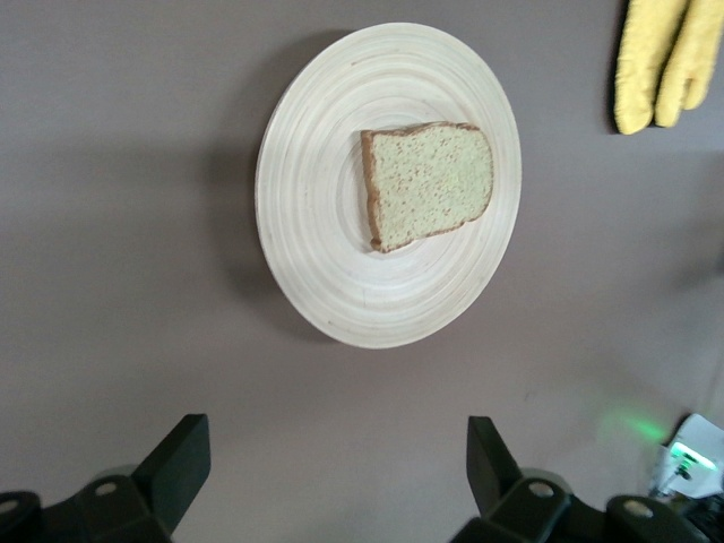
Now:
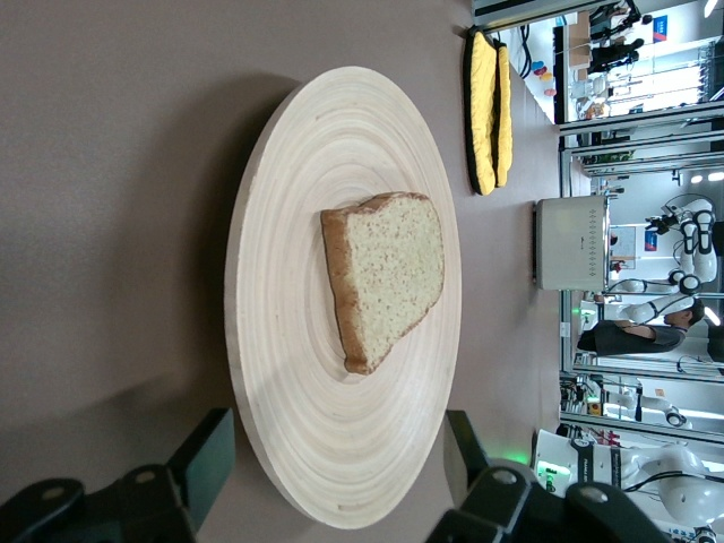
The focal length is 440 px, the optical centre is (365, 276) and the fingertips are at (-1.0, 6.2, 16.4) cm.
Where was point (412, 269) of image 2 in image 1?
[448, 186]
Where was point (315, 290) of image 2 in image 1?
[348, 185]
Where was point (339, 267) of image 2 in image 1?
[368, 172]
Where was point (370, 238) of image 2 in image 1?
[399, 154]
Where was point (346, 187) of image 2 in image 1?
[391, 114]
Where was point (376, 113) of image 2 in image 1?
[424, 56]
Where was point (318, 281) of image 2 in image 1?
[353, 179]
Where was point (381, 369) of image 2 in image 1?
[407, 256]
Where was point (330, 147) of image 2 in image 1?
[372, 84]
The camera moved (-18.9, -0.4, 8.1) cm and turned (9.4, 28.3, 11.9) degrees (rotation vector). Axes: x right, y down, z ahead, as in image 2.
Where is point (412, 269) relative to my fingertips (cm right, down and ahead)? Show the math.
In image 1: (448, 186)
Lens distortion: small
Without the rotation = (448, 186) rotated by (-9.4, -28.3, -11.9) degrees = (213, 266)
Disparity in x = 213 - 412 = -199 px
Pixels from centre = 213 - 365 = -152 px
Depth = (focal length × move right - pixels from centre × move ahead) / disparity = (440 × (-18.9) - (-152) × 8.1) / (-199) = (-8316 - (-1231.2)) / (-199) = -7084.8 / (-199) = 35.6 cm
Right of the camera = (x - centre x) × depth / focal length = (412 - 365) × 35.6 / 440 = 3.8 cm
Down from the camera = (y - centre y) × depth / focal length = (269 - 276) × 35.6 / 440 = -0.6 cm
Offset = (right, down, depth) - fingertips = (3.8, -0.6, 35.6) - (-1.0, 6.2, 16.4) = (4.8, -6.8, 19.2) cm
Between the fingers? no
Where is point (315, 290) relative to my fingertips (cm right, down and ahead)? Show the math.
In image 1: (348, 185)
Lens distortion: small
Without the rotation = (348, 185) rotated by (-9.4, -28.3, -11.9) degrees = (95, 282)
Disparity in x = 95 - 315 = -220 px
Pixels from centre = 95 - 365 = -270 px
Depth = (focal length × move right - pixels from centre × move ahead) / disparity = (440 × (-18.9) - (-270) × 8.1) / (-220) = (-8316 - (-2187)) / (-220) = -6129 / (-220) = 27.9 cm
Right of the camera = (x - centre x) × depth / focal length = (315 - 365) × 27.9 / 440 = -3.2 cm
Down from the camera = (y - centre y) × depth / focal length = (290 - 276) × 27.9 / 440 = 0.9 cm
Offset = (right, down, depth) - fingertips = (-3.2, 0.9, 27.9) - (-1.0, 6.2, 16.4) = (-2.2, -5.3, 11.5) cm
Between the fingers? no
